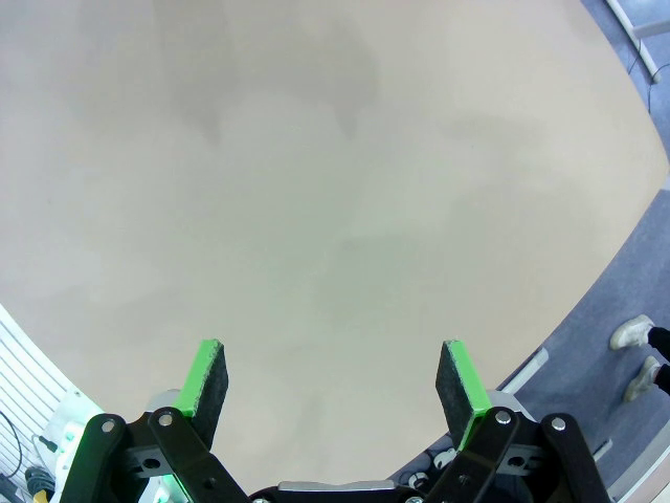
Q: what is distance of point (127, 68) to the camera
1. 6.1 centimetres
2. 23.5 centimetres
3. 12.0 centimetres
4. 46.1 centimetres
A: 2
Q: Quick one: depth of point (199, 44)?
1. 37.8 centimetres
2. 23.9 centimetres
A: 2
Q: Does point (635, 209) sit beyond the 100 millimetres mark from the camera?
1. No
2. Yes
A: 2
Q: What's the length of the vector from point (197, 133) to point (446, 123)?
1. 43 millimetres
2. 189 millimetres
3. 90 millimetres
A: 2
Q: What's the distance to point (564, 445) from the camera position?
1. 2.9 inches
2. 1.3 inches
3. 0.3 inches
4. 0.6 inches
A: 1
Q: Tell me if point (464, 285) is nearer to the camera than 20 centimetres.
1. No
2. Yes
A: 1
